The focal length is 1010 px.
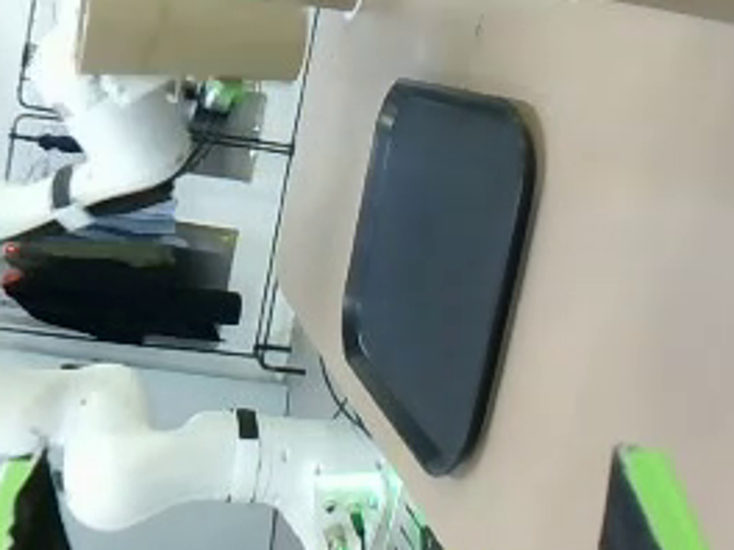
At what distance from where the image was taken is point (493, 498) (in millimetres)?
630

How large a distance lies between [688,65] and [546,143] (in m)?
0.15

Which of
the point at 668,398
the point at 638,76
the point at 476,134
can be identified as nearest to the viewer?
the point at 668,398

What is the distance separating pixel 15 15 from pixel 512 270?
4.51 meters

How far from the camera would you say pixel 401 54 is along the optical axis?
36.96 inches

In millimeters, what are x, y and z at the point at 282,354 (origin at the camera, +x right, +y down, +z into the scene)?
(-410, 388, 4891)

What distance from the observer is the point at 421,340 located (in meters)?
0.79

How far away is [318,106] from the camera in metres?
1.24

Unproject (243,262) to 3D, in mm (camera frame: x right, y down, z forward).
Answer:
(-612, -59, 4976)

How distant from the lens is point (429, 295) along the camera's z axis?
30.60 inches

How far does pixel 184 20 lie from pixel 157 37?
2.4 centimetres

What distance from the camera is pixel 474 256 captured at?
703 mm

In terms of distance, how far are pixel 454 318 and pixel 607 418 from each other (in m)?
0.22

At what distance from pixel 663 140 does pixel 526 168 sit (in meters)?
0.14

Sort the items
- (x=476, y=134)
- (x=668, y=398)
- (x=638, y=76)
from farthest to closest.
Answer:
(x=476, y=134), (x=638, y=76), (x=668, y=398)

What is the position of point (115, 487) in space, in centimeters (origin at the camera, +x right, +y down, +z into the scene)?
(-28.5, 24.6, 111.5)

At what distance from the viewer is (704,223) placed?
0.45 m

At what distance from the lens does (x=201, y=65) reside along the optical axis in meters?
0.72

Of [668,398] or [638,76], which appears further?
[638,76]

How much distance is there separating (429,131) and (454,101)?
0.214 ft

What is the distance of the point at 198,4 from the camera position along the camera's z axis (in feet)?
2.31

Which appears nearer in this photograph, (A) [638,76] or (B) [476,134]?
(A) [638,76]
